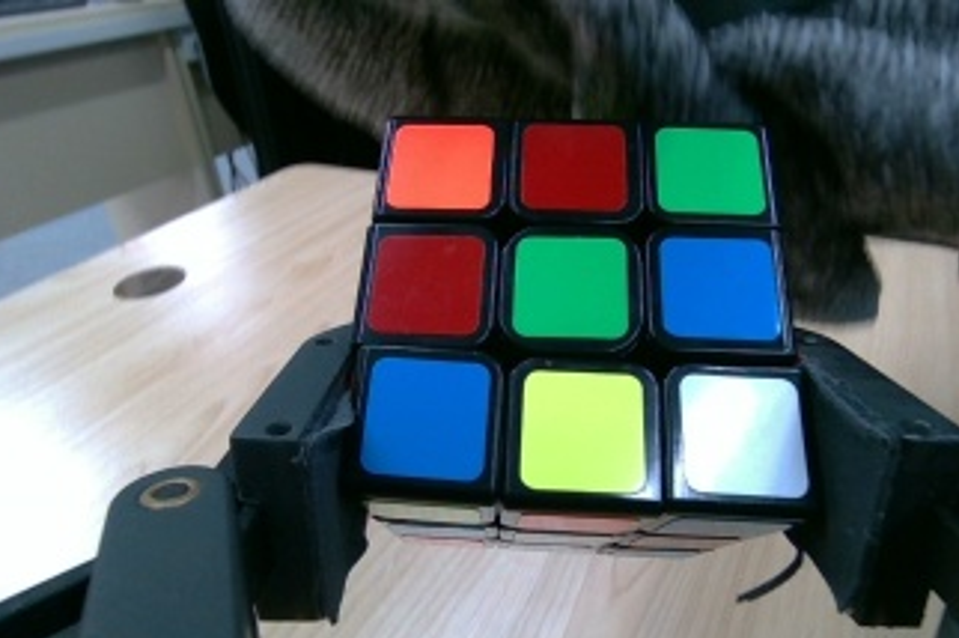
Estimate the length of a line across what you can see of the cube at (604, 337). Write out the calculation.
Physical size ≈ 6.1 cm
Edges: (354, 330), (795, 344)
Size in pixels = √((795 - 354)² + (344 - 330)²) = 441 px
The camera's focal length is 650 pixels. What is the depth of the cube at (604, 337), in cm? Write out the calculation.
Distance = focal length · physical size / size in pixels = 650 · 6.1 / 441 = 9.0 cm
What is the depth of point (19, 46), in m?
1.35
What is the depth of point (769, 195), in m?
0.09
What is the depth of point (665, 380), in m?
0.09
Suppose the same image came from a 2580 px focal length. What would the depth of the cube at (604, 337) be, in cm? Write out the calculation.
Distance = focal length · physical size / size in pixels = 2580 · 6.1 / 441 = 35.7 cm
